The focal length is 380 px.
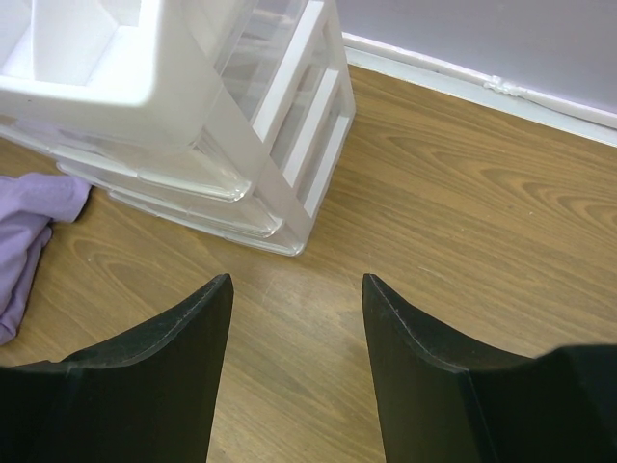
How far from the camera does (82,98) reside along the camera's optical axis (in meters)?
0.152

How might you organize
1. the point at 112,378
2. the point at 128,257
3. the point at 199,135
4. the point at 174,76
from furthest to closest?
the point at 128,257 > the point at 199,135 > the point at 174,76 > the point at 112,378

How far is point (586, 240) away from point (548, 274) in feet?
0.138

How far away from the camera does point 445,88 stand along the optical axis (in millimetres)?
382

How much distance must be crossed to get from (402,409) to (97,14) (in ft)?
0.707

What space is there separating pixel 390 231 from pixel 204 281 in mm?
182

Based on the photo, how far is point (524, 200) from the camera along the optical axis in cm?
32.2

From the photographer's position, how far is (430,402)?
6.5 centimetres

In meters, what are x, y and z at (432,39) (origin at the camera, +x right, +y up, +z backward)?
(0.120, 0.193, -0.372)

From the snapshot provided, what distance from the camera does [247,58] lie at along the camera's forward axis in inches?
8.35

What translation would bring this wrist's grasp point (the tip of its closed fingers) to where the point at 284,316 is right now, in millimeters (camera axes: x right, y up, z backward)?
(-17, -54, -188)

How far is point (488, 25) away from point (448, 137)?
0.099 m

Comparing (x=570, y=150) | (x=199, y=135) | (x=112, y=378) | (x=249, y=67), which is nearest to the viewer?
(x=112, y=378)

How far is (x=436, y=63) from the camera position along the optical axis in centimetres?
38.8

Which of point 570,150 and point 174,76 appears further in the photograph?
point 570,150

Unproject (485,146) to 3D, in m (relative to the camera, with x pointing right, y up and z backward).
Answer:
(0.160, 0.080, -0.344)

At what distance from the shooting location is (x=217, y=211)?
274 millimetres

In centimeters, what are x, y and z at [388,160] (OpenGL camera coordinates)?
(7.3, 7.0, -36.1)

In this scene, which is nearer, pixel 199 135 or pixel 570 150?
pixel 199 135

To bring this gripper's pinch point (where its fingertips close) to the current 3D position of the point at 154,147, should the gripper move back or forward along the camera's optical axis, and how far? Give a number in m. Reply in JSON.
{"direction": "forward", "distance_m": 0.026}

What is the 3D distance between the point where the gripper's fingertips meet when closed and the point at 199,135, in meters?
0.080

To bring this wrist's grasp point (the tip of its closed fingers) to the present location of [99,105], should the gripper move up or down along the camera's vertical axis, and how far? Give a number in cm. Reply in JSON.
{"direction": "up", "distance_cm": 7.2}

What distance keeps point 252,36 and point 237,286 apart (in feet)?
0.718

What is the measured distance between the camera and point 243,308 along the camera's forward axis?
0.348 meters

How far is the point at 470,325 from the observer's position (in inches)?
11.86

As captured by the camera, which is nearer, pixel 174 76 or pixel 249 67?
pixel 174 76

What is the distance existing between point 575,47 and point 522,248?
16.8cm
